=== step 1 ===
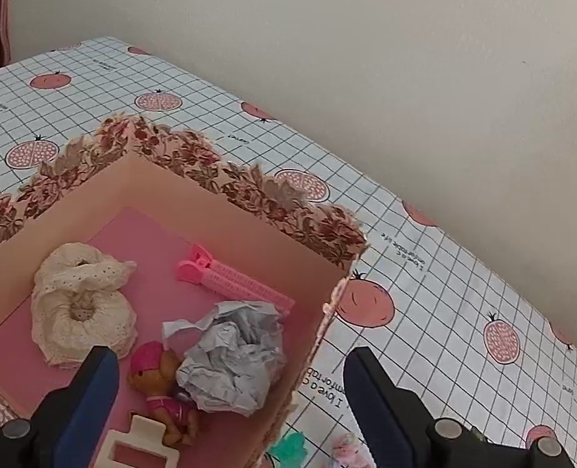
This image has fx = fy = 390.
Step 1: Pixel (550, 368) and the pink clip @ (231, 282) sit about 44 cm from each other.
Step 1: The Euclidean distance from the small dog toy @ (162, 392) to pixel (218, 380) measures 5 cm.
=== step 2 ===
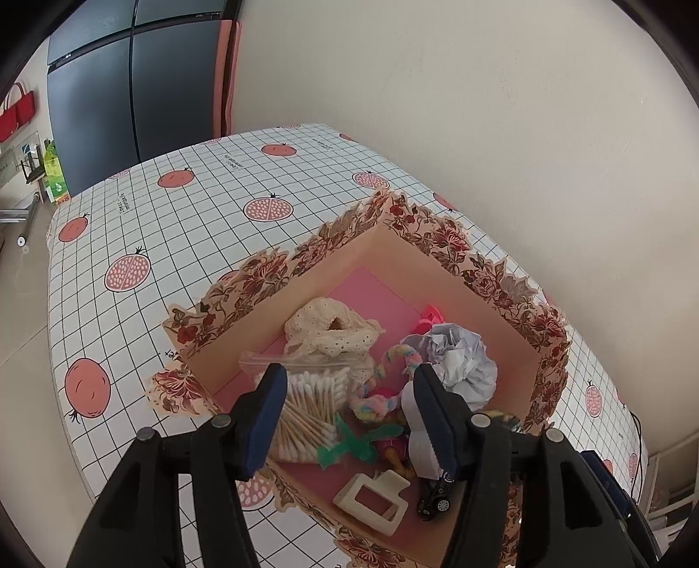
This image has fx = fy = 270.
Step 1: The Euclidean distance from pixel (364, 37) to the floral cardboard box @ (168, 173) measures 37 cm.
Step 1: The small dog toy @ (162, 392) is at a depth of 24 cm.
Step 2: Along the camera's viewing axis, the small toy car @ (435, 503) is 16 cm out.
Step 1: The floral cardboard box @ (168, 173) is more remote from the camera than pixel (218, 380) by 10 cm.
